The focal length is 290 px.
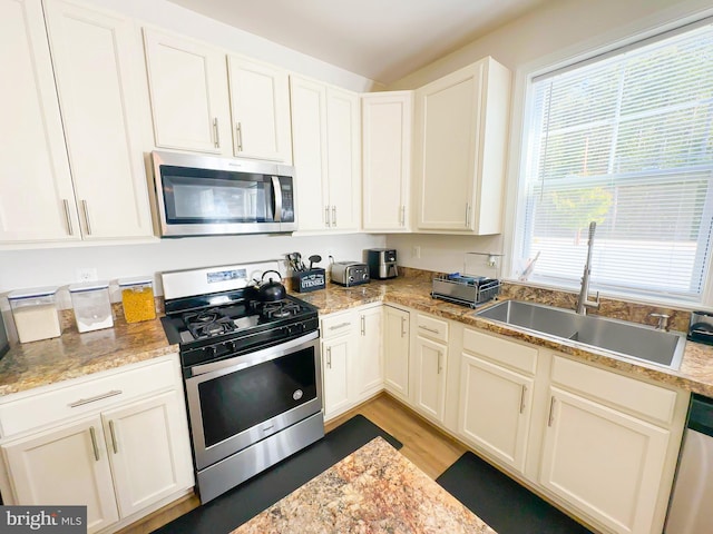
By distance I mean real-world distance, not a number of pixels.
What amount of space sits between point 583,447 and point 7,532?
214 cm

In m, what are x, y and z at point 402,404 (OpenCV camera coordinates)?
(0.37, 1.10, 2.31)

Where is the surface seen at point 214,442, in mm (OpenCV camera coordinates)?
(-748, 923, 1523)

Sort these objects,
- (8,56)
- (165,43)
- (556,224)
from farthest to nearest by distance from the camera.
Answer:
(556,224)
(165,43)
(8,56)

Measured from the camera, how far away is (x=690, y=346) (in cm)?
130

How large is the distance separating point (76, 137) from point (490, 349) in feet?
7.62

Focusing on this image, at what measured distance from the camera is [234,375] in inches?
60.0

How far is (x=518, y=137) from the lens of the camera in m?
1.97

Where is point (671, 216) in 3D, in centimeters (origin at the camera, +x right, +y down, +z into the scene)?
(163, -26, 150)

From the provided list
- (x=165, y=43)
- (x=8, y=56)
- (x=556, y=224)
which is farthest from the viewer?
(x=556, y=224)

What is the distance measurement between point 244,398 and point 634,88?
8.86 ft

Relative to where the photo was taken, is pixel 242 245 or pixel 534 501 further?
pixel 242 245

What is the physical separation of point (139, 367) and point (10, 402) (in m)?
0.39

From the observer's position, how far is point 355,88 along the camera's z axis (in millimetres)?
2604

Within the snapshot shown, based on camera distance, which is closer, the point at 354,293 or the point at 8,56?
the point at 8,56

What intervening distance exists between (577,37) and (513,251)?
130 cm

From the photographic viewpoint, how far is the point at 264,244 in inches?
88.6

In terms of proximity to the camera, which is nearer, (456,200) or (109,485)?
(109,485)

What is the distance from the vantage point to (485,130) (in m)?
1.85

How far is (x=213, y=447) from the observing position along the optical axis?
1520 mm

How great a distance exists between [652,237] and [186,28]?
2.95 metres

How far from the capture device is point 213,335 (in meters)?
1.45

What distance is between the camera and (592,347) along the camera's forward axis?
4.26 ft
